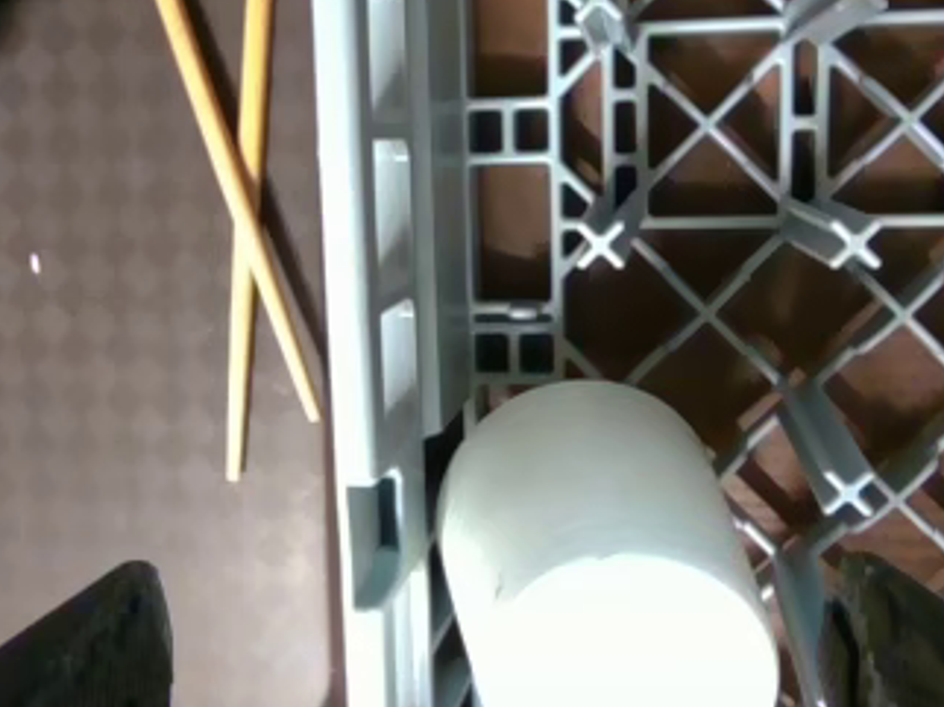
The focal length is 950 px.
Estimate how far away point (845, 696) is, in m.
0.081
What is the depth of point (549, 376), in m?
0.289
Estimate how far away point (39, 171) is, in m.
0.324
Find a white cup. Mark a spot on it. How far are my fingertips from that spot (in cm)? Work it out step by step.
Where the fingertips would meet: pixel (478, 641), depth ≈ 9.5 cm
White cup: pixel (596, 570), depth ≈ 17.9 cm
Forward = object depth − fingertip depth = 17.9 − 9.5 = 8.4 cm
Right of the fingertips ≈ 2.2 cm
Down from the fingertips ≈ 1.8 cm
Distance = √(forward² + right² + down²) = √(8.4² + 2.2² + 1.8²) = 8.9 cm
